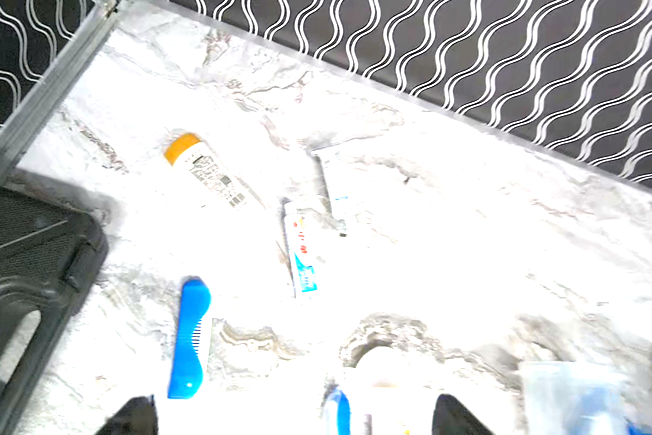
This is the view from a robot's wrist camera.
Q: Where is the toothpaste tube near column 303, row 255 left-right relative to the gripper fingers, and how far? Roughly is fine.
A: Right: 10 mm
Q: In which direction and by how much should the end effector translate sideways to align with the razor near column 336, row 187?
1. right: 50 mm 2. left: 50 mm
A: 1
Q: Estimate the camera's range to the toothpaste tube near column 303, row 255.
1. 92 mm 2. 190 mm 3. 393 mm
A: 3
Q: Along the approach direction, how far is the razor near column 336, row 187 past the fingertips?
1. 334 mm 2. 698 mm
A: 1
